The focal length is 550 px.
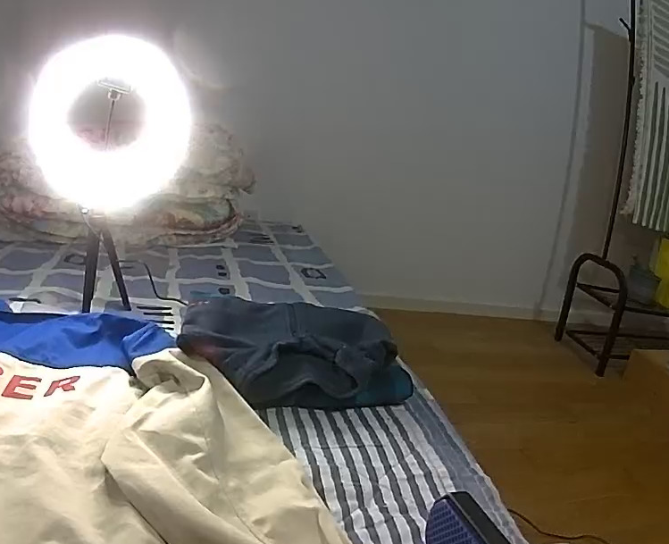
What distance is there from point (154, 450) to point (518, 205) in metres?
1.914

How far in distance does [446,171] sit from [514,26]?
2.138ft

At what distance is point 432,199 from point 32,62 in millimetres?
1471

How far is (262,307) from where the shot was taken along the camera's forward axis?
789 mm

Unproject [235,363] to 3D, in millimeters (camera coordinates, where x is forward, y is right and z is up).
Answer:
(677, -123, -114)

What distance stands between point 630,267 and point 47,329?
231.8 cm

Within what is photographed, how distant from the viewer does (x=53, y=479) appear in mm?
455

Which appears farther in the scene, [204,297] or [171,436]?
[204,297]

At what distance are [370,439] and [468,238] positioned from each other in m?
1.578

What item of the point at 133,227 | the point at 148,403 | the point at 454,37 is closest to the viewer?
the point at 148,403

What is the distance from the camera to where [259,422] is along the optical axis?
1.968 ft

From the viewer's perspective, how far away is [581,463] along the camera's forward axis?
126.2 cm

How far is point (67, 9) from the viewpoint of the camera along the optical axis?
4.889ft

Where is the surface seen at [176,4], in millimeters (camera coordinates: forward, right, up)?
(1589, -459, 880)

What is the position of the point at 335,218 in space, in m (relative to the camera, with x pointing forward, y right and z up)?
(1.949, 0.006, 0.188)

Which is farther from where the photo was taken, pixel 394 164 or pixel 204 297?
pixel 394 164

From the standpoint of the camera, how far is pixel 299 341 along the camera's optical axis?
719 mm

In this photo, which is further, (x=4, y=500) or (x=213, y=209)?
(x=213, y=209)

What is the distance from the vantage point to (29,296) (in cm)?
92.4

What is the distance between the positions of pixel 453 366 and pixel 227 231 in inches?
31.33

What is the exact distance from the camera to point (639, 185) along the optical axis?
1976 mm

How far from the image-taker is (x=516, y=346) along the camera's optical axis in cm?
190.6

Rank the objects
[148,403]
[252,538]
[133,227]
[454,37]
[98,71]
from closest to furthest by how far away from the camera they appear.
[252,538] → [148,403] → [98,71] → [133,227] → [454,37]
